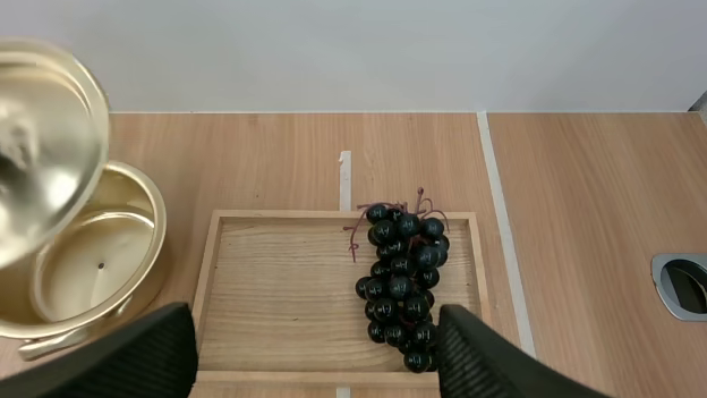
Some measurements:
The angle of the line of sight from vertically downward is 31°.
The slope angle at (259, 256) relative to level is 0°.
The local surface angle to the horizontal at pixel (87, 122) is 17°.
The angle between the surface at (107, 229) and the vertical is 83°.
